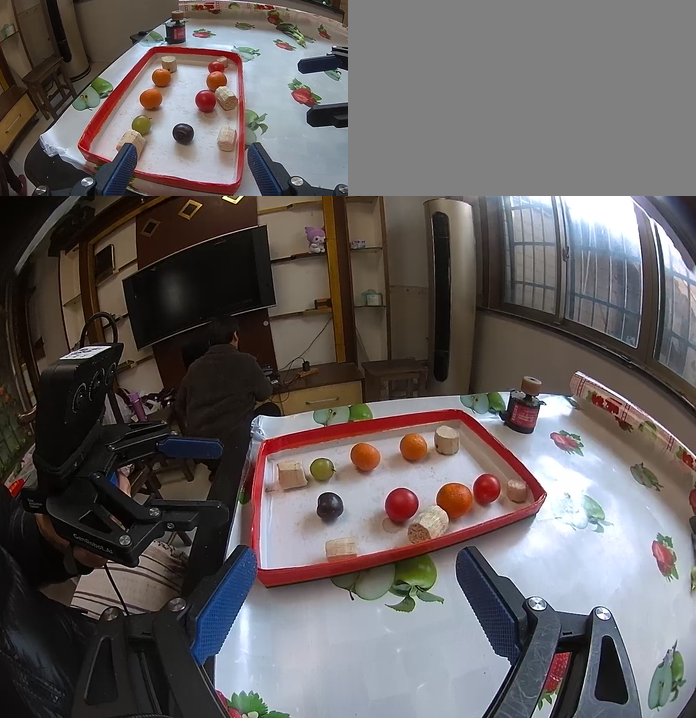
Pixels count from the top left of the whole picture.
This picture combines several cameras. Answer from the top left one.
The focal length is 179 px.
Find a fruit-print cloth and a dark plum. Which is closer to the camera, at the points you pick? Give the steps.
Fruit-print cloth: at (302, 92), depth ≈ 31.9 cm
Dark plum: at (183, 133), depth ≈ 22.2 cm
Compare the depths: 22.2 < 31.9
Closer: dark plum
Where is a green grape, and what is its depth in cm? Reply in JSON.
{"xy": [141, 124], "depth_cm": 23.4}
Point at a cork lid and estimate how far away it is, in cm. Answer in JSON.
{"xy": [177, 15], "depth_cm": 45.3}
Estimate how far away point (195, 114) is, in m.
0.276
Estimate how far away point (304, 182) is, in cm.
6.6
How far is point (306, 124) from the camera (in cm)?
25.4
